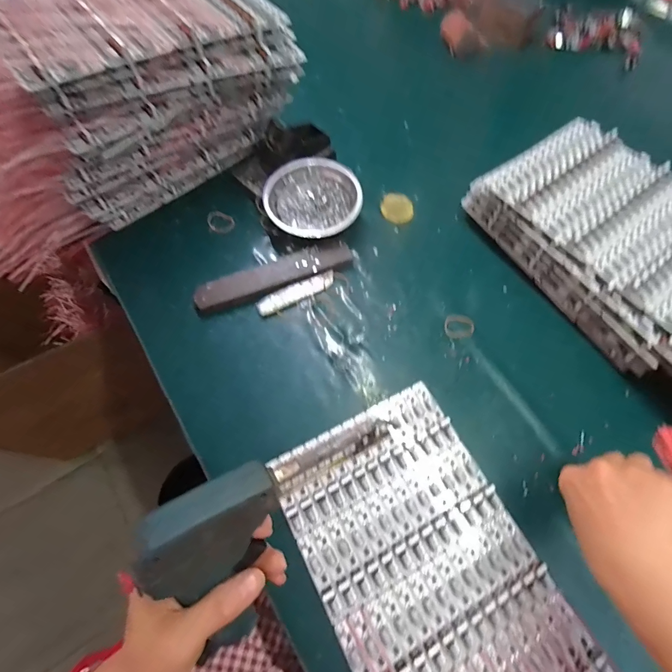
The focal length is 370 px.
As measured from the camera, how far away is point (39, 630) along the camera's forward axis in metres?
1.053

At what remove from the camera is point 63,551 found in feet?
3.644

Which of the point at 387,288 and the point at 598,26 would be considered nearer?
the point at 387,288

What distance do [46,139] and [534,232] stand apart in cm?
60.0

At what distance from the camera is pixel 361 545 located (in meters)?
0.354

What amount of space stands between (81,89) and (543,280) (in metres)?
0.552

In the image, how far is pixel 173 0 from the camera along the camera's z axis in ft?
1.297

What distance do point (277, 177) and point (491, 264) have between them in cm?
30.9

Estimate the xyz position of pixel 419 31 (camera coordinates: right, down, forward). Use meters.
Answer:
(0.165, -0.600, 0.737)

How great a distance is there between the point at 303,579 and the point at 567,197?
511mm

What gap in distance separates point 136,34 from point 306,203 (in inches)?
9.68

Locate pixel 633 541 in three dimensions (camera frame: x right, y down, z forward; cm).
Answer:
(20.2, 14.0, 25.5)

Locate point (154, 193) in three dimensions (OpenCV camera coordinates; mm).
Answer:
(-244, -191, 503)

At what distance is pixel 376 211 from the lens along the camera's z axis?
0.522 m

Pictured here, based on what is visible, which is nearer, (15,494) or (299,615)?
(299,615)

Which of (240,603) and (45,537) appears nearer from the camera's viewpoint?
(240,603)

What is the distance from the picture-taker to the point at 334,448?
26.4 centimetres

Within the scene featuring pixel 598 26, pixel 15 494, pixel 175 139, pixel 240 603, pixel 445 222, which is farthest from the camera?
pixel 15 494

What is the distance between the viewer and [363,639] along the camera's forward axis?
32.5cm

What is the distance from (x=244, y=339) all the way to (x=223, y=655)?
1.126 feet

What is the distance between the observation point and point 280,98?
503 millimetres

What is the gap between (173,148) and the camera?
1.534 ft

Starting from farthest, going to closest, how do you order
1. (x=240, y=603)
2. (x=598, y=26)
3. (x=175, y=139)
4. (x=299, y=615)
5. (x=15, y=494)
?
(x=15, y=494) → (x=598, y=26) → (x=175, y=139) → (x=299, y=615) → (x=240, y=603)
